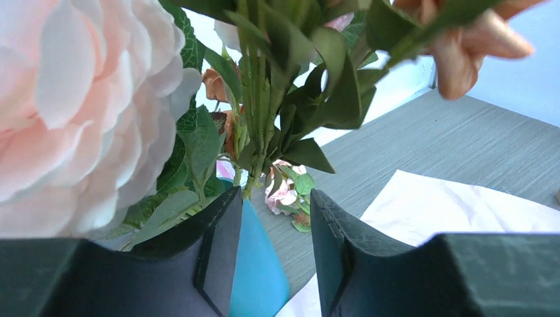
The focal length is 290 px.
If the gripper traveled in a straight line from the camera to each object, which trip would be longer, the tall teal-blue cylindrical vase at pixel <261, 285> or the leaf at pixel <298, 152>?
Options: the leaf | the tall teal-blue cylindrical vase
Answer: the tall teal-blue cylindrical vase
If the tall teal-blue cylindrical vase at pixel <261, 285> tows the big pale peach bloom at pixel <459, 74> behind it, which way is the pair heading in the image, left or right?
Options: left | right
Answer: left
An instruction says 'move ___ from the big pale peach bloom at pixel <459, 74> to reach the tall teal-blue cylindrical vase at pixel <261, 285>' in the camera's view. Which word would make it wrong, left or right?
Options: right | left
Answer: right
To focus on the leaf at pixel <298, 152> instead of the tall teal-blue cylindrical vase at pixel <261, 285>, should a photographer set the lens nearer or farther?
Options: nearer | farther
Answer: nearer
